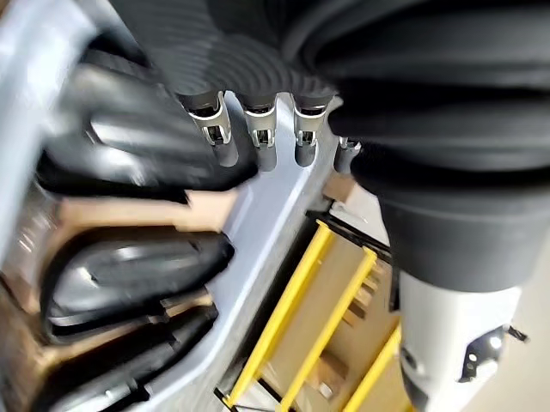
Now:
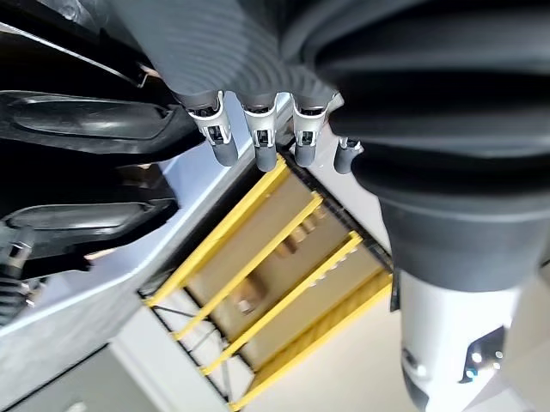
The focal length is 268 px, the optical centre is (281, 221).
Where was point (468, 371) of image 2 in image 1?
on the gripper
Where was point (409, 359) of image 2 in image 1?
on the gripper
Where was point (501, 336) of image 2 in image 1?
on the gripper
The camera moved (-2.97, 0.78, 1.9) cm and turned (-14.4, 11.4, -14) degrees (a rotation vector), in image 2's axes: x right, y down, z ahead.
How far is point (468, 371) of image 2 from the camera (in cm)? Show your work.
In image 1: it moves with the camera, so can't triangulate
Estimated depth ≈ 9.5 cm
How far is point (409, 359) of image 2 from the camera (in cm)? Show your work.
In image 1: it moves with the camera, so can't triangulate
Estimated depth ≈ 10.5 cm
